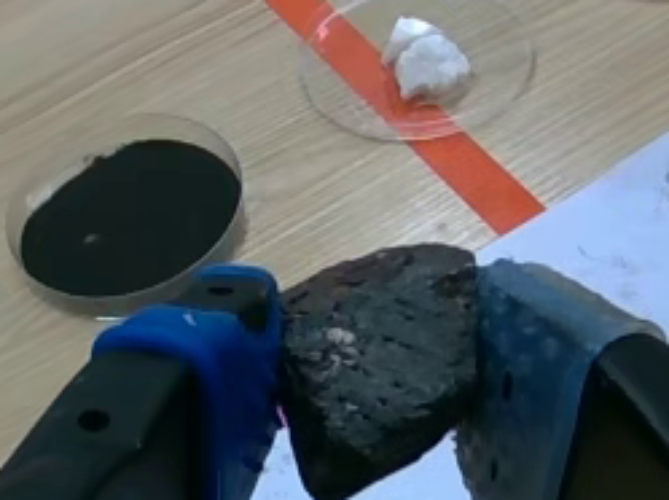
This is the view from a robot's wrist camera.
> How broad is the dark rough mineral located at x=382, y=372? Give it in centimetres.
2.6 cm.
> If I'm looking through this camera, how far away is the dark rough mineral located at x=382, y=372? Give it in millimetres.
140 mm.
